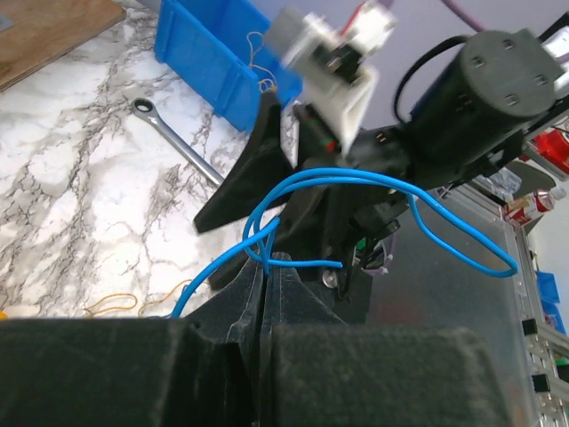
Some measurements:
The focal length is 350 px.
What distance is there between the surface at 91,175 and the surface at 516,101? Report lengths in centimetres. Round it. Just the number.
45
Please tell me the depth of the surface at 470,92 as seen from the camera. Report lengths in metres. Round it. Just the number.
0.18
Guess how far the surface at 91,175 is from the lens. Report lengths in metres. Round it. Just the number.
0.44
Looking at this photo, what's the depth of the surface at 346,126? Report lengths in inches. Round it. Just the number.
8
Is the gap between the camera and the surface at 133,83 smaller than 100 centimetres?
yes
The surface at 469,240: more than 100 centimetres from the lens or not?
no
